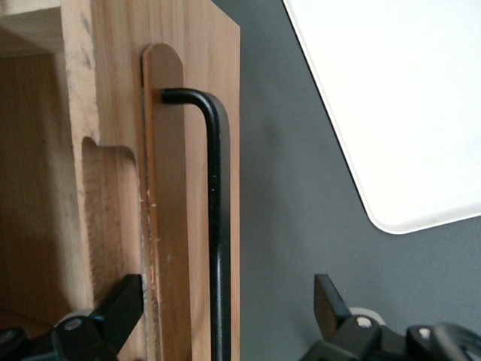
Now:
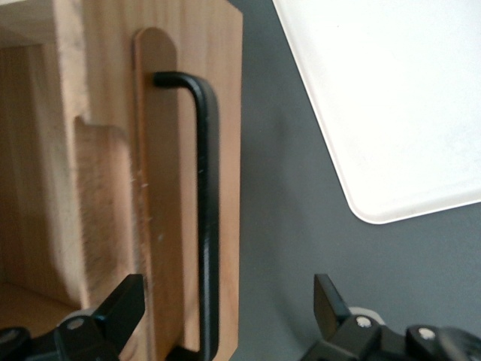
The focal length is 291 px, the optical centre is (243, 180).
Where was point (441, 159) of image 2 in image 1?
[462, 168]
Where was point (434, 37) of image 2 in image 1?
[455, 46]
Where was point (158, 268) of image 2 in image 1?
moved
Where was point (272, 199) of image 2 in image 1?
[286, 210]
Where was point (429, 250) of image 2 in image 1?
[450, 259]
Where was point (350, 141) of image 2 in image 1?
[368, 151]
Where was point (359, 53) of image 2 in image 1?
[377, 61]
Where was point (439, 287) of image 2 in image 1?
[461, 296]
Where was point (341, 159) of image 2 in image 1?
[359, 169]
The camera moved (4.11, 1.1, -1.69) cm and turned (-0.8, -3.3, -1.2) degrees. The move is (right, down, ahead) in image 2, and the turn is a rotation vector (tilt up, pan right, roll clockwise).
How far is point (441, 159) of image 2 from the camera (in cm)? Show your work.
Same point in image 1: (462, 168)
Lens distortion: small
Corrected for the turn = (462, 168) rotated by (0.8, 3.3, 1.2) degrees = (490, 168)
Disparity in x = 490 - 441 = 49 px
Pixels from centre = 490 - 243 = 247 px
Depth = (focal length · move right - pixels from centre · move ahead) / disparity = (291 · 4.11 - 247 · (-1.69)) / 49 = (1196.01 - (-417.43)) / 49 = 1613.44 / 49 = 32.9 cm
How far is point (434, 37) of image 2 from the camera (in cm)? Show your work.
Same point in image 1: (455, 46)
Lens distortion: small
Corrected for the turn = (455, 46) rotated by (0.8, 3.3, 1.2) degrees = (486, 40)
Disparity in x = 486 - 434 = 52 px
Pixels from centre = 486 - 243 = 243 px
Depth = (focal length · move right - pixels from centre · move ahead) / disparity = (291 · 4.11 - 243 · (-1.69)) / 52 = (1196.01 - (-410.67)) / 52 = 1606.68 / 52 = 30.9 cm
